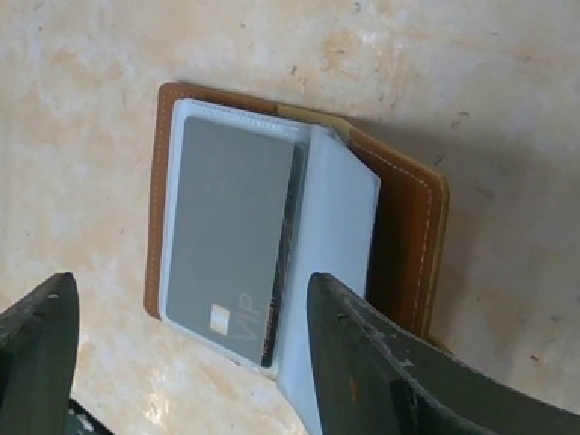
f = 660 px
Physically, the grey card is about 8.5 centimeters in length.
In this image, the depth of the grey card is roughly 23.7 centimeters.
